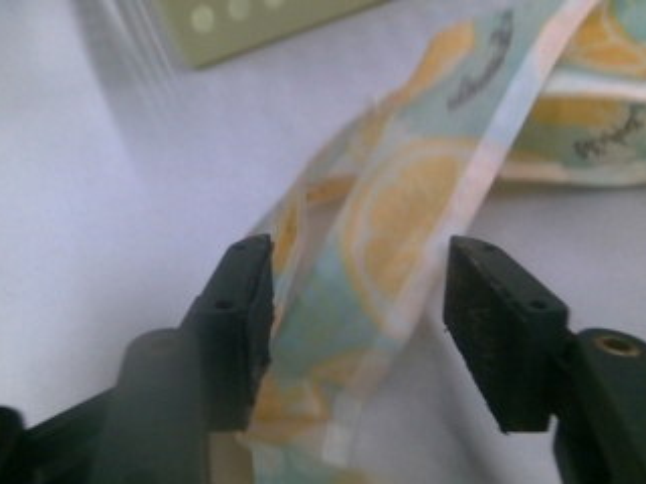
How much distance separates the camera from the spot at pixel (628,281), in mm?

around 125 mm

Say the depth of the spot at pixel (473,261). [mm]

around 87 mm

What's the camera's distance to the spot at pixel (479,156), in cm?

around 10.8 cm

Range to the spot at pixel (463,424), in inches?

around 4.4 in

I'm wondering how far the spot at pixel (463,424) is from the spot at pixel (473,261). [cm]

around 5.0 cm

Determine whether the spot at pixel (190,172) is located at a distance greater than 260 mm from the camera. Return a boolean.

false

